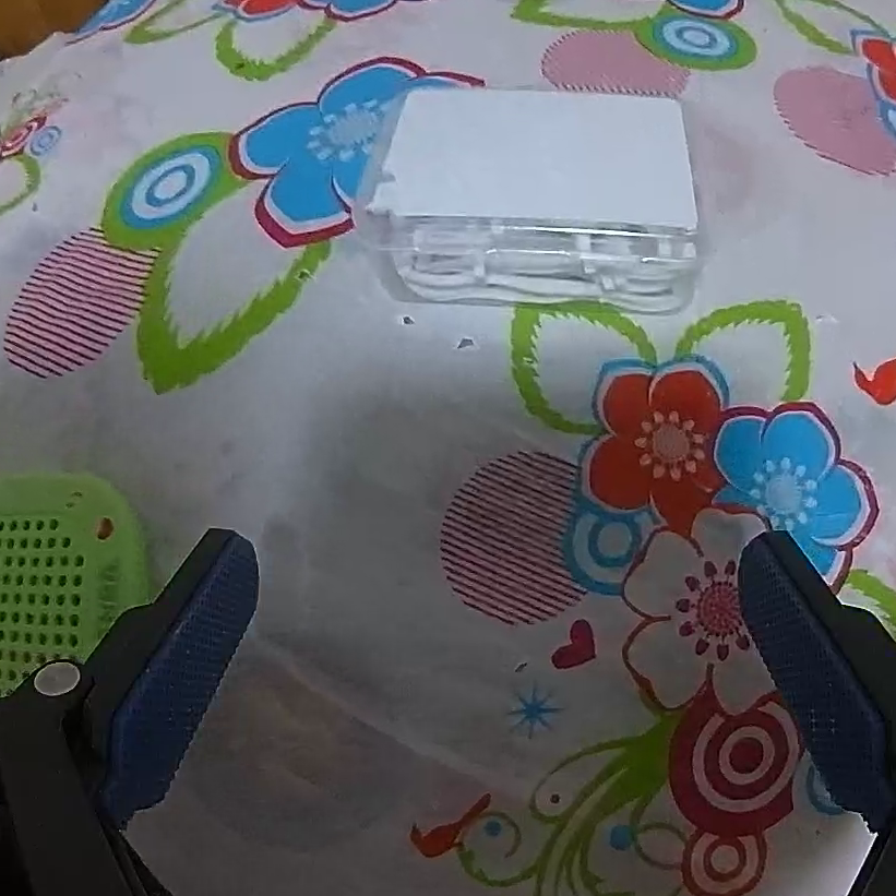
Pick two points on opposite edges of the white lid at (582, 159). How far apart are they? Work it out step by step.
Real size ≈ 7.5 cm
Opposite edges: (388, 149), (689, 166)
Apparent size = √((689 - 388)² + (166 - 149)²) = 301 px
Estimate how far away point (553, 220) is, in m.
0.148
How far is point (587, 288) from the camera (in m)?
0.167
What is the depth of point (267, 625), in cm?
12.9
